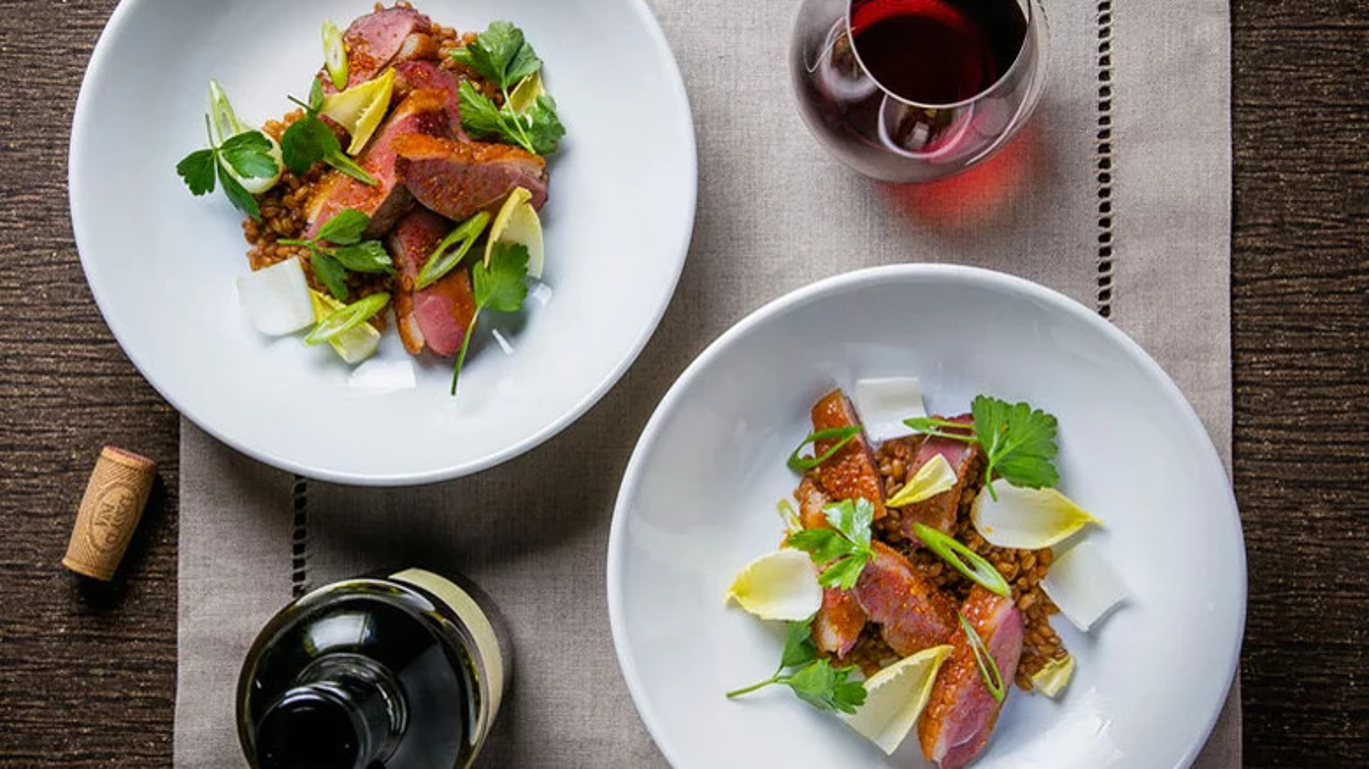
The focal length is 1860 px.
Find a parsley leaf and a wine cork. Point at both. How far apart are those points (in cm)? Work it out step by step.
Parsley leaf: pixel (1004, 441), depth ≈ 61.7 cm
Wine cork: pixel (109, 513), depth ≈ 65.7 cm
Difference across the image ≈ 31.1 cm
Depth difference = 65.7 - 61.7 = 4.0 cm
Total distance = sqrt(difference across the image^2 + depth difference^2) = sqrt(31.1^2 + 4.0^2) = 31.4 cm
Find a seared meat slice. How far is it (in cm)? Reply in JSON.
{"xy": [467, 174], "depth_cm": 62.1}
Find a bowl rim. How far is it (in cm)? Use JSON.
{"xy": [874, 280], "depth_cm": 60.9}
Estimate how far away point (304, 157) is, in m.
0.630
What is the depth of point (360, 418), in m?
0.638
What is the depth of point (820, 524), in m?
0.621
